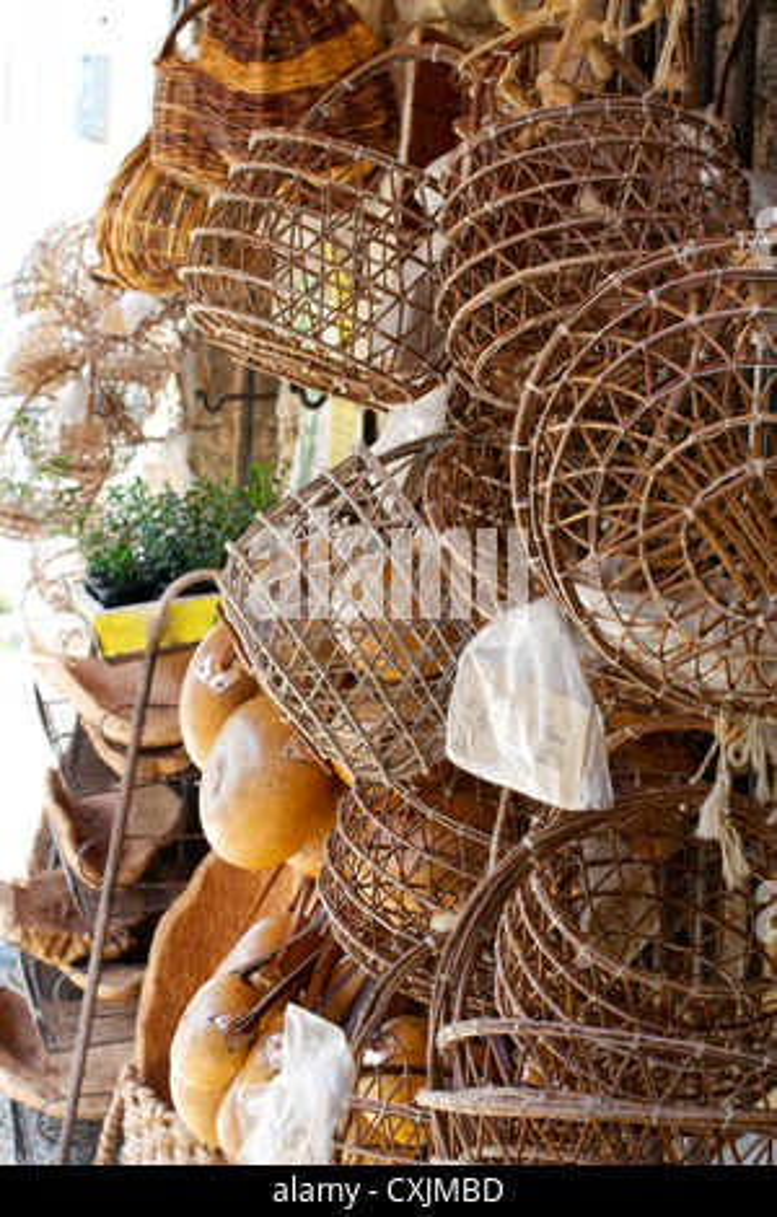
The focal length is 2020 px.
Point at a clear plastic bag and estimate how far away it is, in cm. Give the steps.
Location: (529, 710)
Opposite edges: (498, 617), (565, 809)
Apparent size = sqrt((565 - 498)**2 + (809 - 617)**2) = 203 px
True size ~ 22.5 cm
Depth = focal length * true size / apparent size = 2020 * 22.5 / 203 = 223.9 cm
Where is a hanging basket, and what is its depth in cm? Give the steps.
Location: (565, 213)
Opposite edges: (441, 324), (690, 112)
Apparent size = sqrt((690 - 441)**2 + (324 - 112)**2) = 327 px
True size ~ 37.8 cm
Depth = focal length * true size / apparent size = 2020 * 37.8 / 327 = 233.5 cm
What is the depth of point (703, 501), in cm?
196.0
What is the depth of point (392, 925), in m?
2.876
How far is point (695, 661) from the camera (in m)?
2.067
